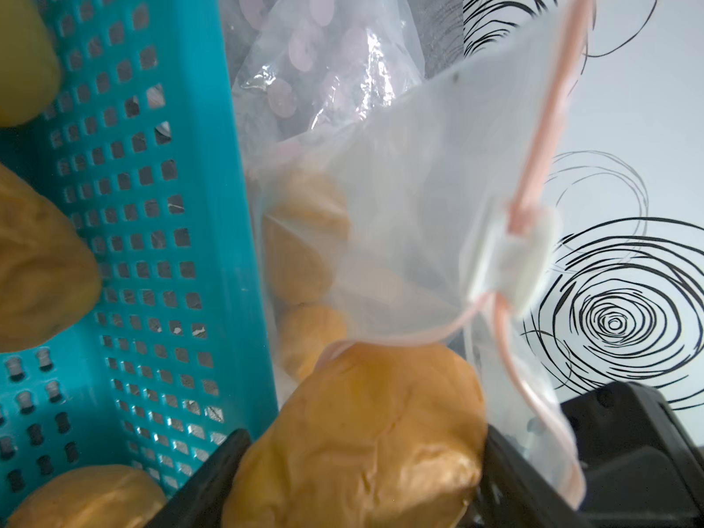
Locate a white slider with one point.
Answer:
(510, 255)

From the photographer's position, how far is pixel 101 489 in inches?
4.50

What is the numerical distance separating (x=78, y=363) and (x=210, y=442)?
81 millimetres

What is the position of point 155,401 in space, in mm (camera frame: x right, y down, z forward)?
(-87, 57, 133)

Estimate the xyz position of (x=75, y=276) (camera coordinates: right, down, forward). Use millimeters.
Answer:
(-100, 4, 109)

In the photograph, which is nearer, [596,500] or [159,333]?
[596,500]

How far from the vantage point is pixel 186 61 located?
0.083m

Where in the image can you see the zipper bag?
(396, 205)

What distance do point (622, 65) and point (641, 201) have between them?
20.3 cm

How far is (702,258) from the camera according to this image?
0.425m

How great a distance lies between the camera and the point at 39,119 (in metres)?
0.123

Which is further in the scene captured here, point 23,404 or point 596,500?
point 23,404

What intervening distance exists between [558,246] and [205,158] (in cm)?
61.9

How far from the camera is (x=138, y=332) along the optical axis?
0.413 ft

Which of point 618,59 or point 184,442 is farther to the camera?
point 618,59

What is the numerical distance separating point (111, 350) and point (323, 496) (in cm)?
12.9

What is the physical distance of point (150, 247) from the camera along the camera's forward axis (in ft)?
0.358

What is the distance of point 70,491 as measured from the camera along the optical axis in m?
0.110

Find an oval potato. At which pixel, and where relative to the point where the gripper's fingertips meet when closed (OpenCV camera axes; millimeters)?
(364,412), offset (1, -16, -21)

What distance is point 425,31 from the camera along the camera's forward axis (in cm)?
40.4
